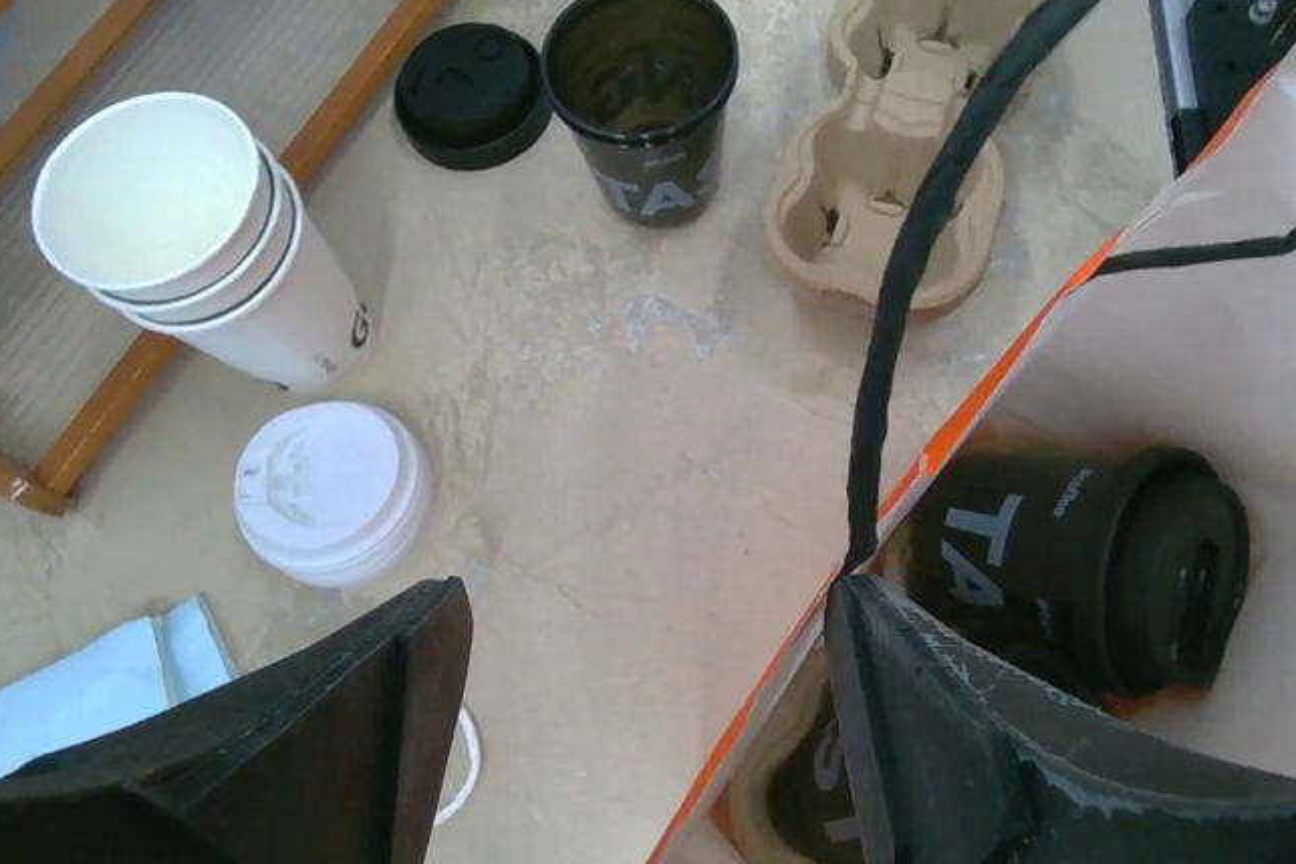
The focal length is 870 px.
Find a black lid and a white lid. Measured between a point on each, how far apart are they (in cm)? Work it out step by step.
Black lid: at (472, 107), depth: about 47.0 cm
White lid: at (329, 480), depth: about 40.7 cm
Offset in the image plane: about 20.7 cm
Depth offset = 47.0 - 40.7 = 6.3 cm
Distance = sqrt(offset in the image plane^2 + depth offset^2) = sqrt(20.7^2 + 6.3^2) = 21.6 cm
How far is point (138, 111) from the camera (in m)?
0.34
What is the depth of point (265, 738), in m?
0.08
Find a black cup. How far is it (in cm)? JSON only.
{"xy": [1077, 550], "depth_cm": 28.5}
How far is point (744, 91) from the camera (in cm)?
49.5
